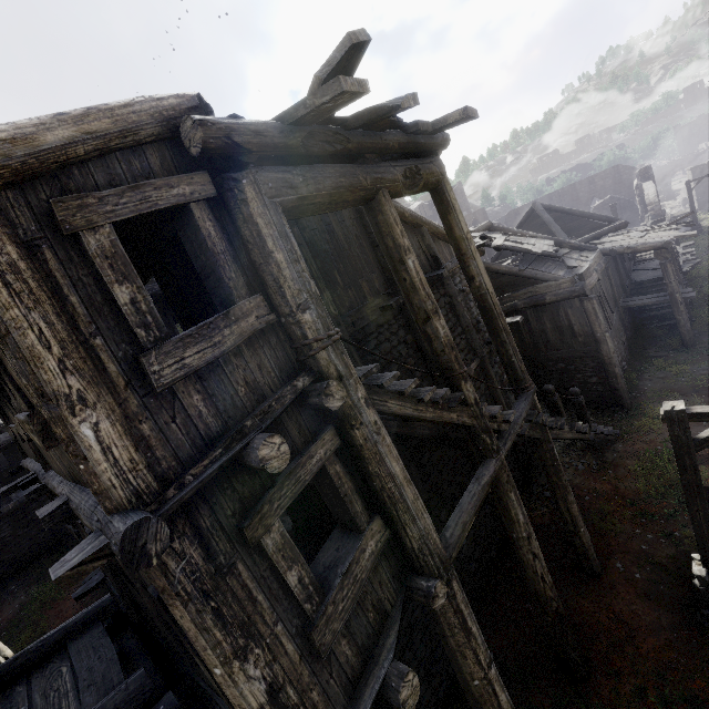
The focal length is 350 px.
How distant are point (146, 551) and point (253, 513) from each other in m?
0.94

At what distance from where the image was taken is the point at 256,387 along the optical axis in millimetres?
3475

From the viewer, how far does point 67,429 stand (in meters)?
2.39

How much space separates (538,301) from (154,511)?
50.0 feet

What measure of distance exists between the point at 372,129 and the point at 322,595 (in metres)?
5.60

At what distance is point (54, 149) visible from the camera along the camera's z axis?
2559mm

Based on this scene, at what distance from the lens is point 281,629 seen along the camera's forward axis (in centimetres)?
314

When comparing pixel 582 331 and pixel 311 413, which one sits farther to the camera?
pixel 582 331

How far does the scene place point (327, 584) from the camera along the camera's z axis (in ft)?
11.8

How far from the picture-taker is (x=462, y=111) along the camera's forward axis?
5.34 m

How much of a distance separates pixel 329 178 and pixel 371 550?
434 cm

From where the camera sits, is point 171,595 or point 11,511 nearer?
point 171,595

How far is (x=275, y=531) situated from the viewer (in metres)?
3.22

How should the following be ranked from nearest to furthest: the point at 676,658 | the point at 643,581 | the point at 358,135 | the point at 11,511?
1. the point at 358,135
2. the point at 676,658
3. the point at 643,581
4. the point at 11,511

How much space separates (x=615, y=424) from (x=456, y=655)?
12.0 metres

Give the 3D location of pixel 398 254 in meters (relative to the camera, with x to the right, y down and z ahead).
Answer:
(0.65, -1.50, 5.30)

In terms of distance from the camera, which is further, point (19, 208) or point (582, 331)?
point (582, 331)

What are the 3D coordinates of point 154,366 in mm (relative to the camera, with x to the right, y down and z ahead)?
(-1564, 91, 2773)

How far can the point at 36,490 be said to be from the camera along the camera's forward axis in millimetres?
5188

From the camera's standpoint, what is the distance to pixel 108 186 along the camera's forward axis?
9.29ft

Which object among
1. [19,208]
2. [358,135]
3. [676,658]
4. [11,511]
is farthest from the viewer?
[11,511]

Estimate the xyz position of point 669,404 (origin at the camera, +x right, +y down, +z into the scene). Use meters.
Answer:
(5.40, 0.86, 6.07)

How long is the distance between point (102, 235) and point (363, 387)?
285 cm
